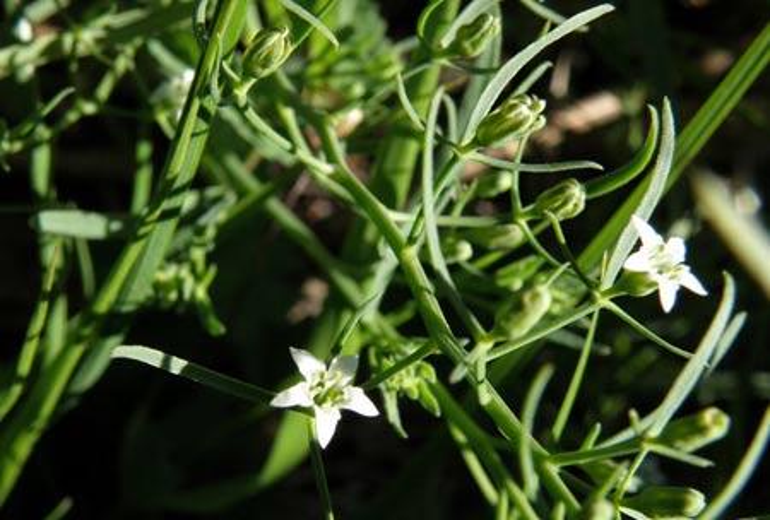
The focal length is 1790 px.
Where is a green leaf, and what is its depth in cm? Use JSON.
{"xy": [644, 202], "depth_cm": 11.3}
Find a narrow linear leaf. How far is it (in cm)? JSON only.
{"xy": [690, 139], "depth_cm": 12.9}
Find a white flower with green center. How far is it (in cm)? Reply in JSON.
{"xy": [325, 392], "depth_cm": 11.4}
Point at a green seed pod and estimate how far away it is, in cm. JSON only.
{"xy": [695, 430], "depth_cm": 10.5}
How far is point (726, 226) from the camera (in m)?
0.15
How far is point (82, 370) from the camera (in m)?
0.13
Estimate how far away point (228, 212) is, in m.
0.14
